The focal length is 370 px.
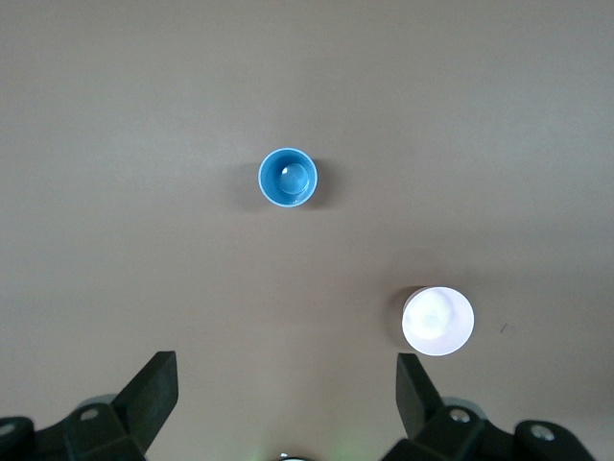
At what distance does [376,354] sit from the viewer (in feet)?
2.19

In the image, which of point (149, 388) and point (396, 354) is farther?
point (396, 354)

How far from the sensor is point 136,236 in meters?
0.64

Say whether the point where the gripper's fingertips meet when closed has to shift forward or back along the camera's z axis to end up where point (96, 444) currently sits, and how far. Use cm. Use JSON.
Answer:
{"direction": "back", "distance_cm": 7.5}

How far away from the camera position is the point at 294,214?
63.4 centimetres

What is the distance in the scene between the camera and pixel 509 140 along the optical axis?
611mm

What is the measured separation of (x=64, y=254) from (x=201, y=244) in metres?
0.25

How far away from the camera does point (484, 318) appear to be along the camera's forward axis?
25.76 inches

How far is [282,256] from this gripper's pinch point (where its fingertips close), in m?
0.48

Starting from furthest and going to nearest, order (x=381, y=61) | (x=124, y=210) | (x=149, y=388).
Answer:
(x=124, y=210) > (x=381, y=61) > (x=149, y=388)

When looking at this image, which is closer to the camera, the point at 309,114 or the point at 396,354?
the point at 309,114

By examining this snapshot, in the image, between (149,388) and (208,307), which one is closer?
(149,388)

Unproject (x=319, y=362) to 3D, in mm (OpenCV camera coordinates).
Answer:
(18, 230, 670)

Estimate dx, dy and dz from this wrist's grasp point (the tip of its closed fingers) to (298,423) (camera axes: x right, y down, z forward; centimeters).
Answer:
(-1.0, 28.7, 52.2)

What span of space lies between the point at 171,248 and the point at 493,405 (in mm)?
648

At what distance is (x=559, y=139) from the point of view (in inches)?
23.98

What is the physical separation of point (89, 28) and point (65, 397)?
0.65 m

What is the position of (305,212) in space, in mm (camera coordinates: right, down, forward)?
(-8, -37, 634)

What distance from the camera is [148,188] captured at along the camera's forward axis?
0.63 meters

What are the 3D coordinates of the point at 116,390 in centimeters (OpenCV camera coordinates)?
(-35.9, 28.9, 68.4)

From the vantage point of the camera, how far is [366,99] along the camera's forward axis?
0.61m

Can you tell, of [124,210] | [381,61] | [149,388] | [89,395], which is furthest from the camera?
[89,395]

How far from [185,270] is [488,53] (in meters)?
0.62

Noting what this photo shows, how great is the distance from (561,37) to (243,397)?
31.92 inches

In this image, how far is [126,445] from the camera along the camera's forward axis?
85mm

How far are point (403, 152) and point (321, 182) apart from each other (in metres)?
0.14

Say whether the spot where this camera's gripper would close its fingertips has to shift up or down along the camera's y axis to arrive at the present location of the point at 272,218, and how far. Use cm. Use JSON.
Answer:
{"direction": "up", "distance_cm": 9.0}
